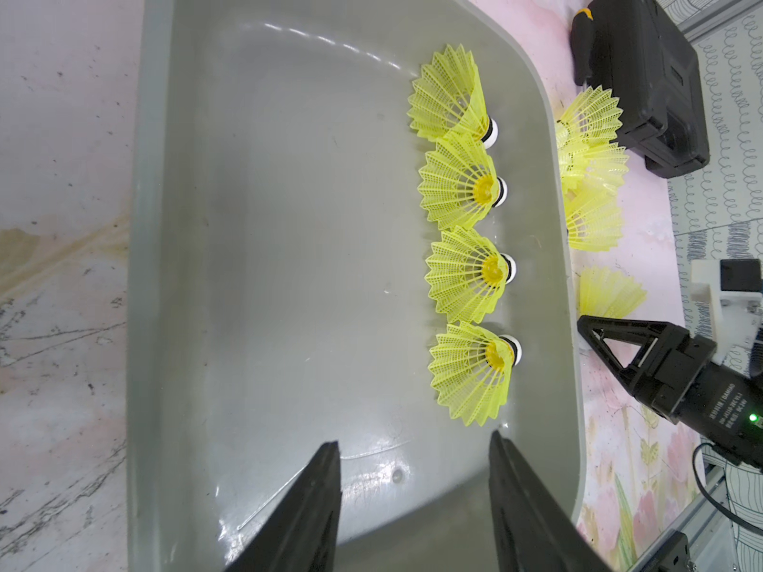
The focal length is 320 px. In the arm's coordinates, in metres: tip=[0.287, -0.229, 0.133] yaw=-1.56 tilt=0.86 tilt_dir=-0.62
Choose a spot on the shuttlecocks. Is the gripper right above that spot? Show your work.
Shuttlecocks: pixel (456, 190)
Spot straight below the gripper: (306, 403)
Error right in the image ≈ 0.108 m
Error up in the image ≈ 0.147 m
Image right, in the arm's axes = (cos(yaw), sin(yaw)) = (cos(-1.56), sin(-1.56)) = (0.011, -1.000)
Image up, in the arm's axes = (-sin(yaw), cos(yaw)) = (1.000, 0.011)
Move = error right * image right + error up * image up = 0.108 * (0.011, -1.000) + 0.147 * (1.000, 0.011) = (0.148, -0.106) m
New position = tip + move = (0.287, -0.229) + (0.148, -0.106) = (0.435, -0.335) m
Distance to move = sqrt(0.148^2 + (-0.106)^2) = 0.182 m
Lined up (within 0.02 m)? 0.182 >= 0.02, so no
